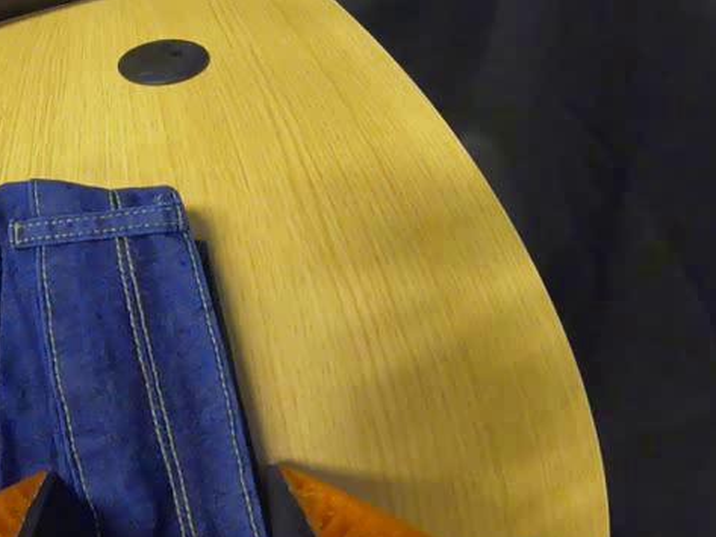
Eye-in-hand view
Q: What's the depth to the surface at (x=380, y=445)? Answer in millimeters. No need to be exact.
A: It's about 156 mm away.
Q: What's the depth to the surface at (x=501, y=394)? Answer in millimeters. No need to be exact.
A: It's about 178 mm away.
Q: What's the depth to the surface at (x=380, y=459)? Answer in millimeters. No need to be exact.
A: It's about 154 mm away.
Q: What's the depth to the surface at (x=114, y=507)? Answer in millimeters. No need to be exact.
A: It's about 100 mm away.
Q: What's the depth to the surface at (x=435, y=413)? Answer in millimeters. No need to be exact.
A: It's about 167 mm away.
